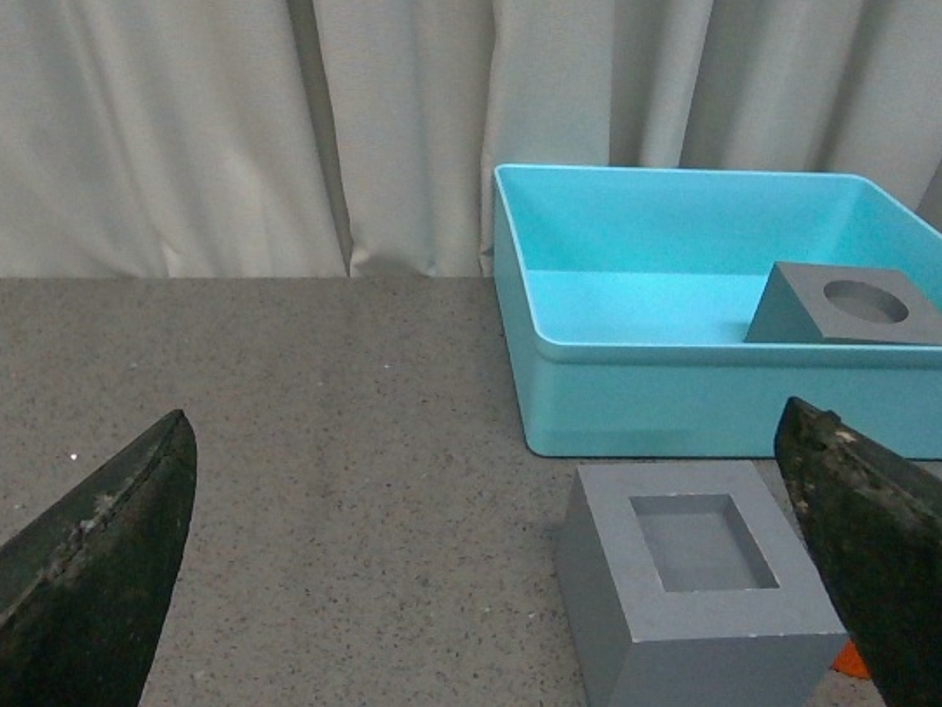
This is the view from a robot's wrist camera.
Wrist camera up/down from the tool axis toward the box @ 697,603: Down
the box @ 697,603 side relative to gripper (left/right): Right
TCP approach distance the box @ 697,603: 10.4 cm
